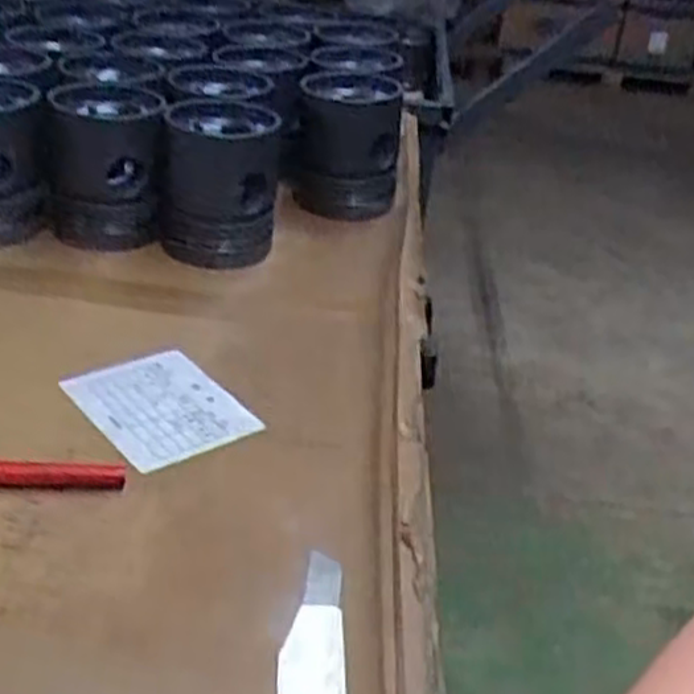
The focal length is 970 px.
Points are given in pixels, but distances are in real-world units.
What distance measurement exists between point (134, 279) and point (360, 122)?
361mm

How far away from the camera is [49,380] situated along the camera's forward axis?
0.62 metres

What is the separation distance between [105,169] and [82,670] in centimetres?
49.8

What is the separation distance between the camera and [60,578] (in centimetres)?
47.1

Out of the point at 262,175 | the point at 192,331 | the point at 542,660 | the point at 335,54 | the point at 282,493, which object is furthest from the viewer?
the point at 542,660

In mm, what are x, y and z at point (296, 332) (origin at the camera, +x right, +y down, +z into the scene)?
(-36, -10, 692)

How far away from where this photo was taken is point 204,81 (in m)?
0.93

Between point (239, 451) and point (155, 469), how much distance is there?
0.165ft

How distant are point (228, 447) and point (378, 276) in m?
0.26

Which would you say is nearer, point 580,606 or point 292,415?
point 292,415

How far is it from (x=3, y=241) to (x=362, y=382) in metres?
0.35

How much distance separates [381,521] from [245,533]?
7.3 centimetres

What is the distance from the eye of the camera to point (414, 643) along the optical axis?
461 mm

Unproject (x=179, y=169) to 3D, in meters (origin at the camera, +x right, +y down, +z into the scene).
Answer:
(-0.140, -0.148, 0.804)

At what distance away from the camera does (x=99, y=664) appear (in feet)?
1.40

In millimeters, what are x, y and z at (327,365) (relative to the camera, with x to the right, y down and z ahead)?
(-13, 12, 658)

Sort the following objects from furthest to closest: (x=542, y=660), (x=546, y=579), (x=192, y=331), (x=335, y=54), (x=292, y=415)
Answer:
(x=546, y=579) → (x=542, y=660) → (x=335, y=54) → (x=192, y=331) → (x=292, y=415)

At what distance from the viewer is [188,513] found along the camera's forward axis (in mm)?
527

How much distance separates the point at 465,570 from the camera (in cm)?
203.2

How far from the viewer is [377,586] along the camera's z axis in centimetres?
49.0

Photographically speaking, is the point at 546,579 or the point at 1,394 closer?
the point at 1,394

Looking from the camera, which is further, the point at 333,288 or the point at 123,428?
the point at 333,288

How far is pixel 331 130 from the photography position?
1.03m
